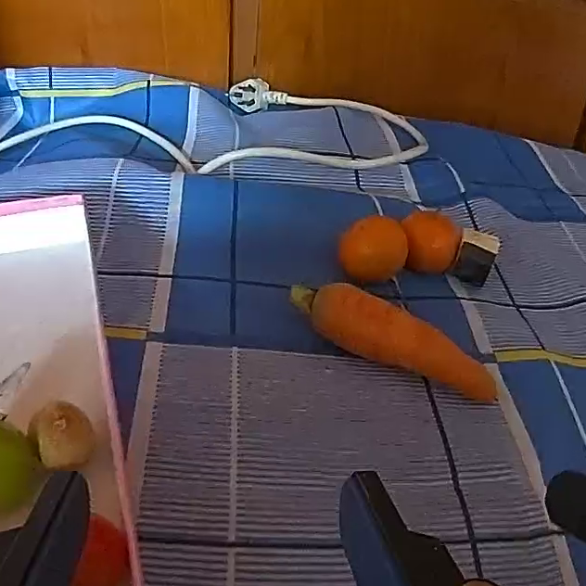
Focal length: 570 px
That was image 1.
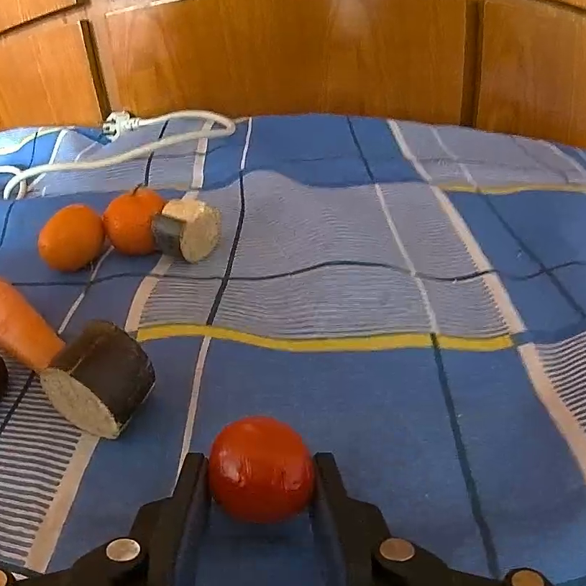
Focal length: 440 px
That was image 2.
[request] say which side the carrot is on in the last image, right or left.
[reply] Left.
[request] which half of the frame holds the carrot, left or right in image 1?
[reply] Right.
